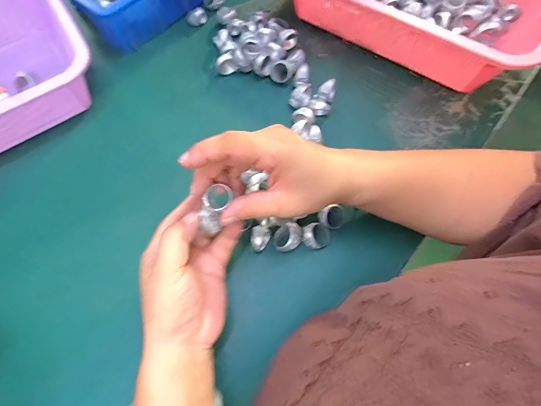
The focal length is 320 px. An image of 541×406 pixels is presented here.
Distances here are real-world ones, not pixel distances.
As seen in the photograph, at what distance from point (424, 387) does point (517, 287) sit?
0.255 feet

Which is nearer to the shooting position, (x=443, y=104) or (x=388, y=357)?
(x=388, y=357)

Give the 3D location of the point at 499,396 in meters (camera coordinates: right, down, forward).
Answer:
(0.107, 0.092, 0.165)

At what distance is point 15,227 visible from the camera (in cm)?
32.3

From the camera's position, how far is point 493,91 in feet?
1.36

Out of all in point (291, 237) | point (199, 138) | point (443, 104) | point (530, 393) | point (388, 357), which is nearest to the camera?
point (530, 393)

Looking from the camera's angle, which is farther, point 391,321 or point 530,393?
point 391,321

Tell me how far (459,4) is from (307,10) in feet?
0.59

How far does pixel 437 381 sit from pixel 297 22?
0.43 meters

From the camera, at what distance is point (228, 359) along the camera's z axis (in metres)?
0.29

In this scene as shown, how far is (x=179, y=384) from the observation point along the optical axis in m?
0.21

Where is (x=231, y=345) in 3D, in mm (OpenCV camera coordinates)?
(-38, 136, 302)

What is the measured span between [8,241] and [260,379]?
0.30m

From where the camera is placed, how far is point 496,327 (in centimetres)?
18.5

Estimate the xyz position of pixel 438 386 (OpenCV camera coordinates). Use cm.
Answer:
(8.7, 9.7, 17.9)

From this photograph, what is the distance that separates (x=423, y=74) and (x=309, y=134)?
16.8 cm

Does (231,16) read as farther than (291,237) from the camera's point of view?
Yes

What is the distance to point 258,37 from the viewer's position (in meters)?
0.41

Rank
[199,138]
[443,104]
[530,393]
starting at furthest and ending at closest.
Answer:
[443,104], [199,138], [530,393]

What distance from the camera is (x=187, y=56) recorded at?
0.42 metres

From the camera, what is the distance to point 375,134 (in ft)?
1.27

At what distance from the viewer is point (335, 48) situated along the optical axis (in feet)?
1.39

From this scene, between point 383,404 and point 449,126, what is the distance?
1.053 ft
